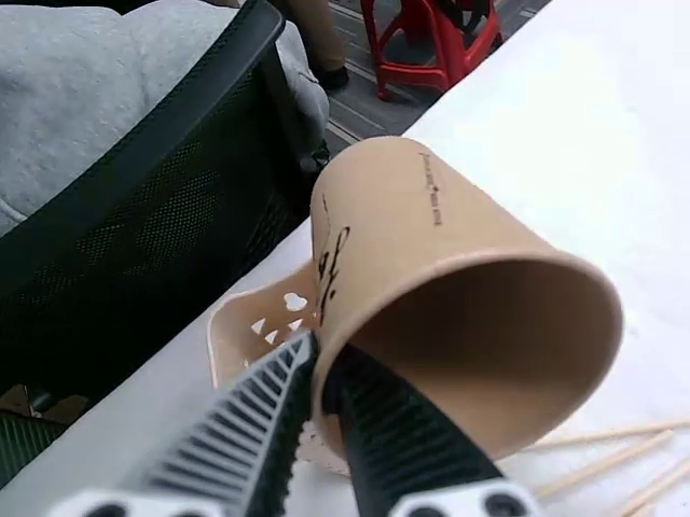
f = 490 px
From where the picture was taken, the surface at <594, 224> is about 379 mm away.
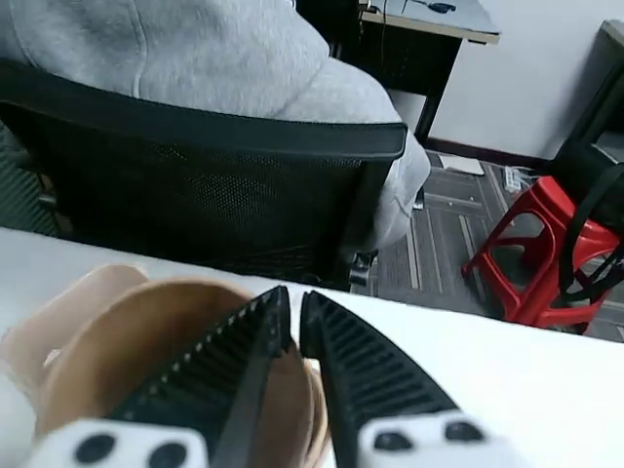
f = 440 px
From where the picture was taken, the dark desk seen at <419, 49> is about 1344 mm away.
